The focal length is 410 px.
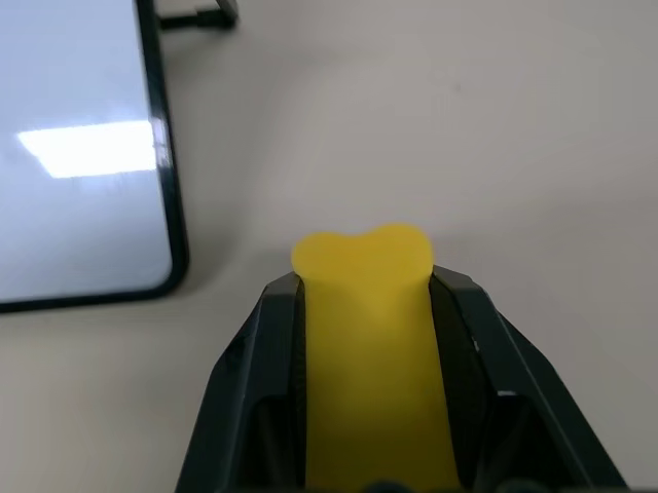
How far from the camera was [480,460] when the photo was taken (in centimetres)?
6.4

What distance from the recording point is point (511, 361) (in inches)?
2.50

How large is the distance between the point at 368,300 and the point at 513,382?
3.4 centimetres

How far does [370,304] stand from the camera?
0.286 feet

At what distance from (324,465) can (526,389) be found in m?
0.038

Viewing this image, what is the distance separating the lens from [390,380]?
8.0cm

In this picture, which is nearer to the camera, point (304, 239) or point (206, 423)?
point (206, 423)

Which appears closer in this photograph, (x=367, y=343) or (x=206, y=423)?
(x=206, y=423)

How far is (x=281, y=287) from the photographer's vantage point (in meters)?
0.081

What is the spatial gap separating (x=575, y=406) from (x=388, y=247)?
47 mm

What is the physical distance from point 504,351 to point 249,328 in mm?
42

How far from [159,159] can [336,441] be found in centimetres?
9.0

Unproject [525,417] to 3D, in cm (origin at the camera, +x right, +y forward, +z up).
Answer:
(3.1, 6.1, -2.6)

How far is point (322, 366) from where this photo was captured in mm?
82

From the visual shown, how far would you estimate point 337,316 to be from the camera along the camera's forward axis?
0.087 meters

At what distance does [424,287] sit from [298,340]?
0.103 ft

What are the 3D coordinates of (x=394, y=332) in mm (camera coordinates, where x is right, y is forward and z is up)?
(15, 84, -18)

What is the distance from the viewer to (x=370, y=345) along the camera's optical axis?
0.273 ft

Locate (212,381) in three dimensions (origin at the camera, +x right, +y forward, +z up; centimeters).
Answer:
(-1.8, 6.4, -2.1)

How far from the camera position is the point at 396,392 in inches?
3.10
